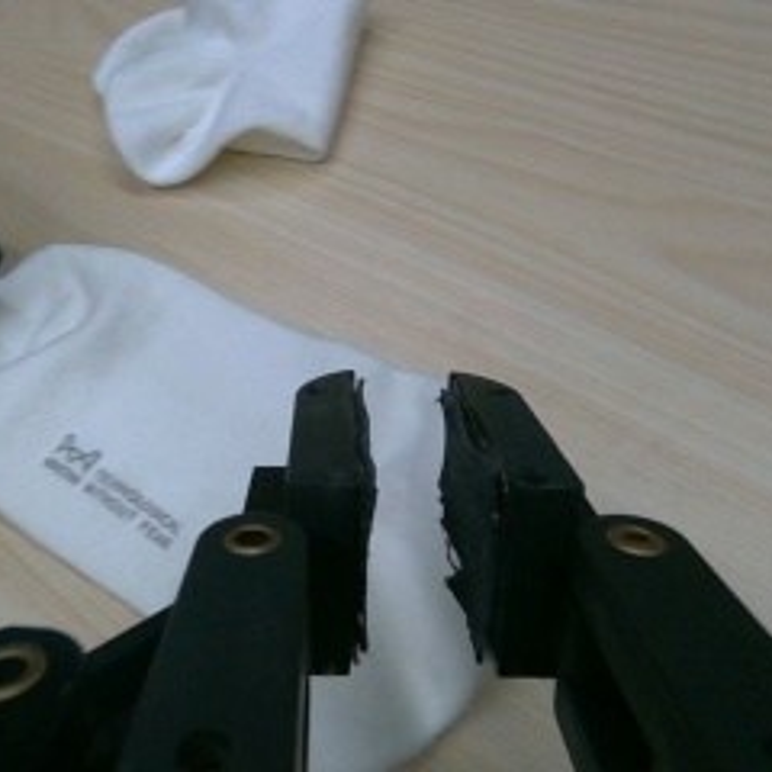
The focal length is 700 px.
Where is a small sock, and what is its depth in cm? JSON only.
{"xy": [223, 72], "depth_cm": 23.8}
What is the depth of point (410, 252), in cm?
20.2
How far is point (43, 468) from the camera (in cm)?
18.0
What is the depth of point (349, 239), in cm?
20.8
